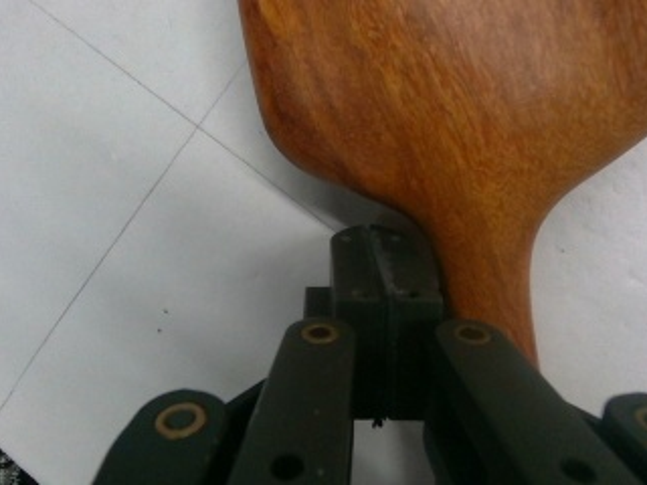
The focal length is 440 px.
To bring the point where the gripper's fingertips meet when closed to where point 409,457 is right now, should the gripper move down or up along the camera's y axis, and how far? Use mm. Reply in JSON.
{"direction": "down", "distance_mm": 50}

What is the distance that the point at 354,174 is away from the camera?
8.3cm

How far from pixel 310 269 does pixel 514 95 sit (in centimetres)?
6.5

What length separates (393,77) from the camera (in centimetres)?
7.5

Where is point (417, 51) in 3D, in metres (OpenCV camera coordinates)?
(0.016, -0.032, 0.073)

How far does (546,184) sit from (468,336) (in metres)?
0.03

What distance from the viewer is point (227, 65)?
0.391 ft

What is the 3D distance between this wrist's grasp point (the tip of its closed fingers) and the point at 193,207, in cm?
4.9

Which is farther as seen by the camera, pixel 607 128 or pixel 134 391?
pixel 134 391

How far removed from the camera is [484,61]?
7.3cm

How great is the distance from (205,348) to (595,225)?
10.6 centimetres

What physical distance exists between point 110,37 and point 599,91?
12.2cm

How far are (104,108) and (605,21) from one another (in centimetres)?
12.0

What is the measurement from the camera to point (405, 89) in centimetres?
7.6

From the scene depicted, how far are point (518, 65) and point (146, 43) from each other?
0.324 ft

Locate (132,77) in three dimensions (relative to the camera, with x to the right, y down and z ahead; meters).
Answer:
(-0.053, -0.046, 0.122)

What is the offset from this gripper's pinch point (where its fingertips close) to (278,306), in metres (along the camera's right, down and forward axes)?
(-0.022, 0.011, 0.006)

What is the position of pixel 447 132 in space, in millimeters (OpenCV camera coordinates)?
(22, -19, 76)

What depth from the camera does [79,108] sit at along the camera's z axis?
124mm

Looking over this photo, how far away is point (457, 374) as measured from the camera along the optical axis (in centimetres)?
6.1

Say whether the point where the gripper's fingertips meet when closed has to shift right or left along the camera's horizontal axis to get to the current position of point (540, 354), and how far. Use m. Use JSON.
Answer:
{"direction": "right", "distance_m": 0.045}

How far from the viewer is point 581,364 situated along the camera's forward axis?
0.358ft

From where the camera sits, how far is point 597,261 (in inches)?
4.27

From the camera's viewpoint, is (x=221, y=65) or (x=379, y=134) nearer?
(x=379, y=134)

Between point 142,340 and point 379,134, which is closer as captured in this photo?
point 379,134
